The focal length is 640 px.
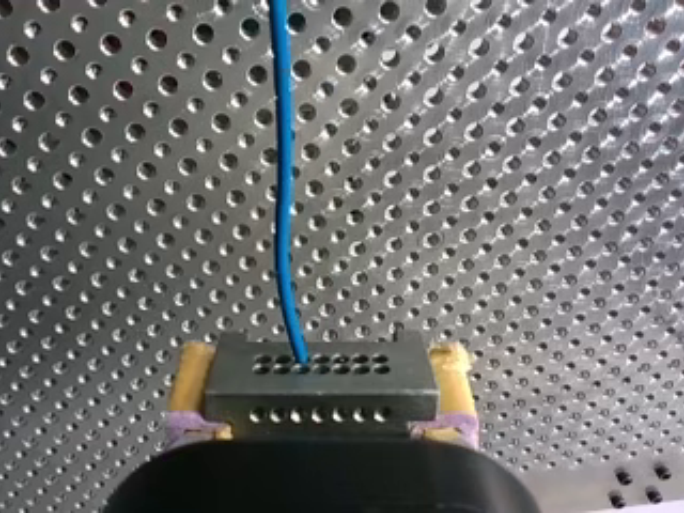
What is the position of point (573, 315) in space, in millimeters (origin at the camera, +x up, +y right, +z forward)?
(-35, 139, 392)

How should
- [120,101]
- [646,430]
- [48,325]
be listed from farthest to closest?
[646,430]
[48,325]
[120,101]

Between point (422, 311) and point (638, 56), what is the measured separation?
168 mm

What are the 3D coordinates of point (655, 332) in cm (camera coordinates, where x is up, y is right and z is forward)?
(-4.7, 19.3, 40.7)

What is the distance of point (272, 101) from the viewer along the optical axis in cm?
29.7

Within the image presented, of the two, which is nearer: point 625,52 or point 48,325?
point 625,52

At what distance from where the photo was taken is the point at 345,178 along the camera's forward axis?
323 millimetres

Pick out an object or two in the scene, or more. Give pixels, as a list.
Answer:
- grey perforated connector (319, 379)
- blue cable (285, 193)

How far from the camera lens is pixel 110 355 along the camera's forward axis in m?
0.373

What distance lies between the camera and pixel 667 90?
317mm

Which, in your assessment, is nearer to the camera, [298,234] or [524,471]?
[298,234]

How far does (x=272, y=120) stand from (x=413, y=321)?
14.9 cm

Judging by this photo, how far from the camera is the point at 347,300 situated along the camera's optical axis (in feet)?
1.203

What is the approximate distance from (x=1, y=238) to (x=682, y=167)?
0.350m

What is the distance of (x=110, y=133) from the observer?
29.7cm

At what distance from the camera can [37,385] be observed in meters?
0.380

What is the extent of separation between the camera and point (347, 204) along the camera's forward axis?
1.088ft

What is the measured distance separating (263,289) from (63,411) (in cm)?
15.7
